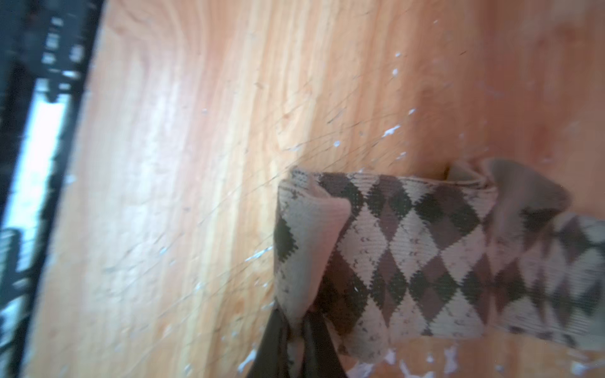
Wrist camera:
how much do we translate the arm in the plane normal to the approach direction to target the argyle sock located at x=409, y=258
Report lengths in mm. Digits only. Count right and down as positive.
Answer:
(+62, -3)
